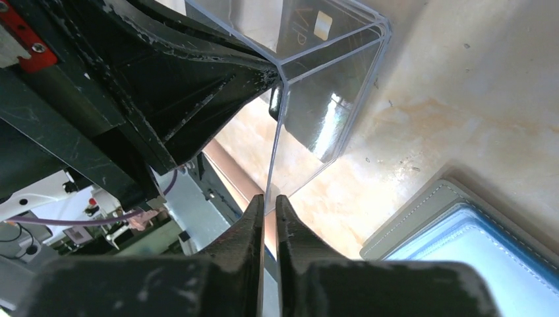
Of the spot at pixel column 258, row 87 and the spot at pixel column 538, row 53, which sits deeper in the scene?
Answer: I think the spot at pixel column 258, row 87.
What is the Euclidean distance between the spot at pixel column 316, row 142 and the spot at pixel column 258, row 87?
Answer: Around 1.7 inches.
Compute the depth of the spot at pixel column 20, row 103 in camera coordinates.
Answer: Depth: 2.8 inches.
Please tell me the depth of the spot at pixel column 144, row 96 as seen from the camera.
Answer: Its depth is about 4.3 inches.
Compare the spot at pixel column 316, row 142 with the spot at pixel column 477, row 115: which one is closer to the camera?
Answer: That's the spot at pixel column 477, row 115.
Could you estimate how far the spot at pixel column 401, row 133 is from the camera?
Answer: Roughly 5.4 inches from the viewpoint.
Please estimate how far the spot at pixel column 144, row 96 lies from the spot at pixel column 20, row 103.
Answer: 1.6 inches or so.
Estimate the real-world distance between the spot at pixel column 538, row 53 and the spot at pixel column 401, row 133.
Answer: They're about 2.3 inches apart.
